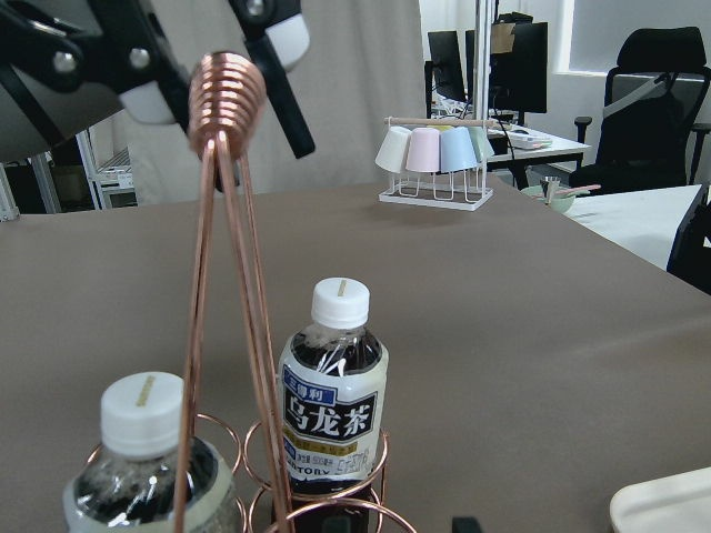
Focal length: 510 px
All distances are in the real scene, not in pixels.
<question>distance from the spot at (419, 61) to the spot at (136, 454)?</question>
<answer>1843 millimetres</answer>
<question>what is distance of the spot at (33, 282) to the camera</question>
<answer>862 millimetres</answer>
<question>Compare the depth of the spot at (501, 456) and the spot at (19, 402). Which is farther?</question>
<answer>the spot at (19, 402)</answer>
